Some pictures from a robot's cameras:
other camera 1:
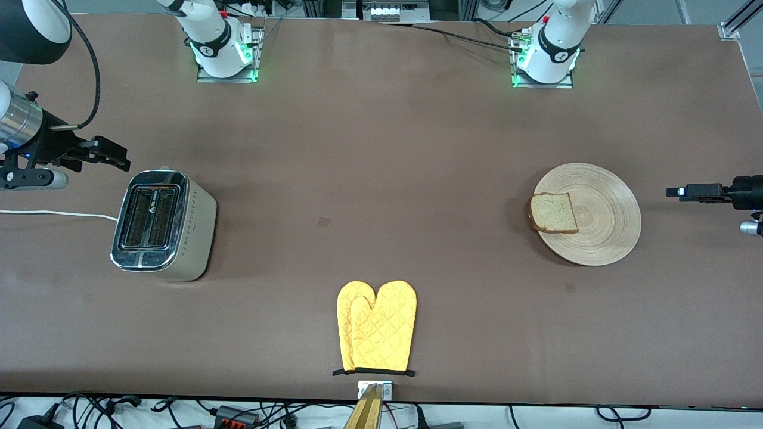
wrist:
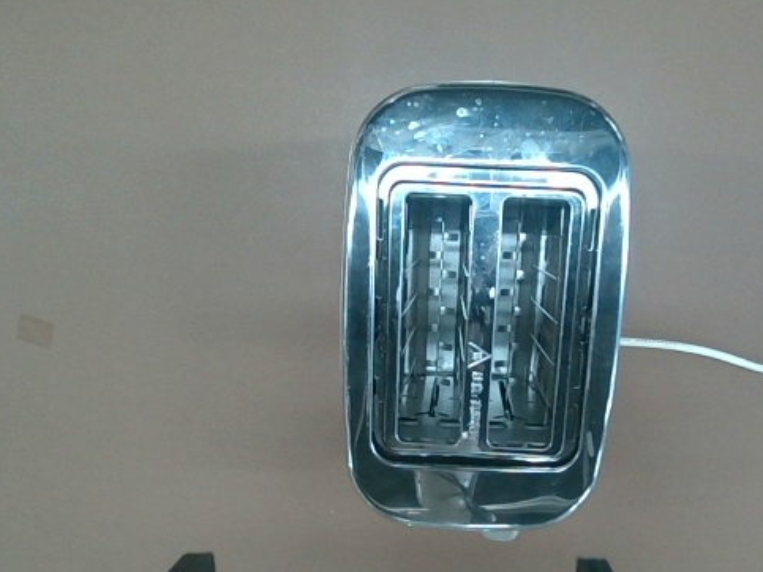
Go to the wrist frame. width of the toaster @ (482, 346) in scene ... 152 mm
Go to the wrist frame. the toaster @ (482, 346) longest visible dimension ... 245 mm
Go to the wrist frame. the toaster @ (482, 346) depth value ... 339 mm
